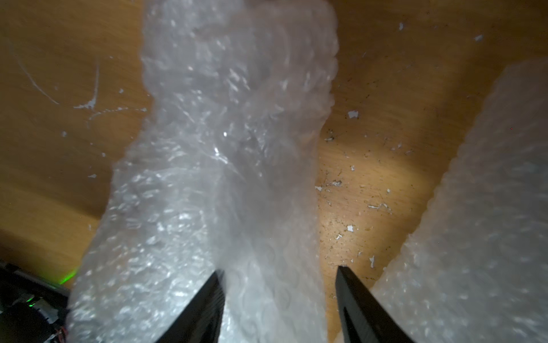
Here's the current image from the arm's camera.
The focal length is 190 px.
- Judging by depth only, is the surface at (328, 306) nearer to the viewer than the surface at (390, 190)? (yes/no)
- No.
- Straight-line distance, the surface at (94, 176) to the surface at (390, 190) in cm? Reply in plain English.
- roughly 29.0 cm
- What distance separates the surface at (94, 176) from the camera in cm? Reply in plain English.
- It's 20.4 cm away.
